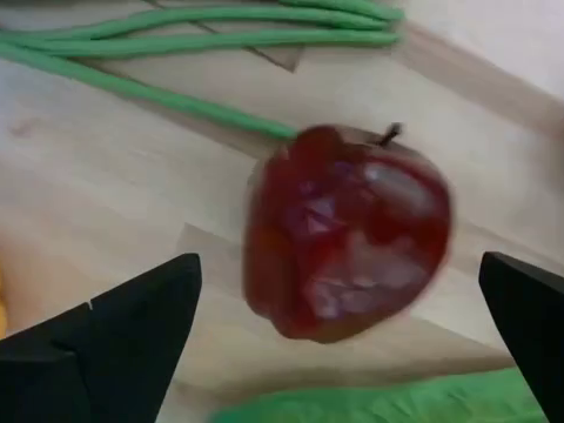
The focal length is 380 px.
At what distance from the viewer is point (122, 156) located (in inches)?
7.60

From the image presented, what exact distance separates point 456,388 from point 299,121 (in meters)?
0.174

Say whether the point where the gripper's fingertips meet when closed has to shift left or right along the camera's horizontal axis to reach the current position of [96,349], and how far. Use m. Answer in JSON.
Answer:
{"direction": "left", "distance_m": 0.051}

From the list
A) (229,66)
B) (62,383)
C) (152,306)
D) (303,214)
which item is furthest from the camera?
(229,66)

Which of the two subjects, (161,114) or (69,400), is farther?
(161,114)

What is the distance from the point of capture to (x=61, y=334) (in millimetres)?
66

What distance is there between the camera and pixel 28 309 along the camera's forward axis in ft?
0.707

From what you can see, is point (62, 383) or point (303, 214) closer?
point (62, 383)

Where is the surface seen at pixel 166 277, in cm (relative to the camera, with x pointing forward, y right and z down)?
(8.9, -2.6, 1.5)

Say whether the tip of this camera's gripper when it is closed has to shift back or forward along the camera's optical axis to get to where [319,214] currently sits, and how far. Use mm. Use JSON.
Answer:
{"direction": "forward", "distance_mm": 30}

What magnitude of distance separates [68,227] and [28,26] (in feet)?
0.307

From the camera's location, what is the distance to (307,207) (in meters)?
0.140

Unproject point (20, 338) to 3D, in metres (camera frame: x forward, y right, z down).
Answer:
(0.066, -0.042, 0.021)

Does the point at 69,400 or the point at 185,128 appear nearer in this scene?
the point at 69,400

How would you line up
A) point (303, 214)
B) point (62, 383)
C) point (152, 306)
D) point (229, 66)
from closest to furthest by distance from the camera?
point (62, 383) < point (152, 306) < point (303, 214) < point (229, 66)

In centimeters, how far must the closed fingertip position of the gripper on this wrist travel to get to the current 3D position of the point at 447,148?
10.8

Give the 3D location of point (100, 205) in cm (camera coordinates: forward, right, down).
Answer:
(19.9, -9.0, -0.3)

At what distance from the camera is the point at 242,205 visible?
0.639 feet

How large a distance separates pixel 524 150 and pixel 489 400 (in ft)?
0.472

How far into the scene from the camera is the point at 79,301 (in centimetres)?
21.3

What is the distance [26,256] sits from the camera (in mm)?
208

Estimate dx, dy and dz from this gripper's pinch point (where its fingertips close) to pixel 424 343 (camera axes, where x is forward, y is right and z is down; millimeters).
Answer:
(99, 59, 55)

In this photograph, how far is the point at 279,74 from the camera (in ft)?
0.589

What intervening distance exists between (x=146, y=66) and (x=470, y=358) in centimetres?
22.7

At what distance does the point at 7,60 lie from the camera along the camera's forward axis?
0.609 ft

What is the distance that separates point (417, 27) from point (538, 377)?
0.495 ft

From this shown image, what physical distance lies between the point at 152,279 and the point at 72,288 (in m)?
0.148
